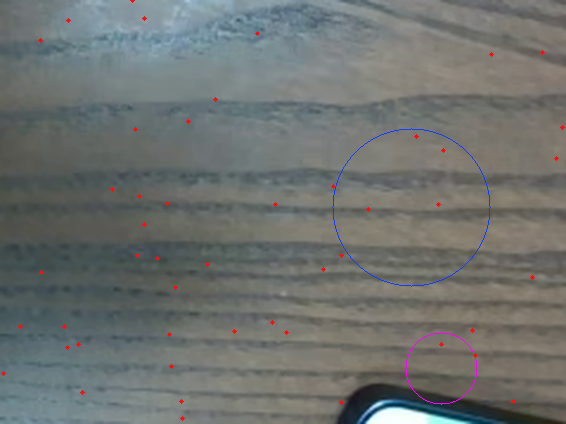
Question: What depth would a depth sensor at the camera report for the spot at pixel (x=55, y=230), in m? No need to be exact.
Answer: 0.17

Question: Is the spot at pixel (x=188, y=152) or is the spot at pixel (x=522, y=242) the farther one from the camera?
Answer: spot at pixel (x=522, y=242)

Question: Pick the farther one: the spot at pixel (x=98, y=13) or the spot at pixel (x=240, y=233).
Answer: spot at pixel (x=240, y=233)

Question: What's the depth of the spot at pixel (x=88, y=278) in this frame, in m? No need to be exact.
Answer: 0.18

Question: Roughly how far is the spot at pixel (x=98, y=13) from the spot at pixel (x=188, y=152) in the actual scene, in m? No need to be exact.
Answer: 0.04

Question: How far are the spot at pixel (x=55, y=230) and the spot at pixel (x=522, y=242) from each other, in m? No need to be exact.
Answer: 0.12

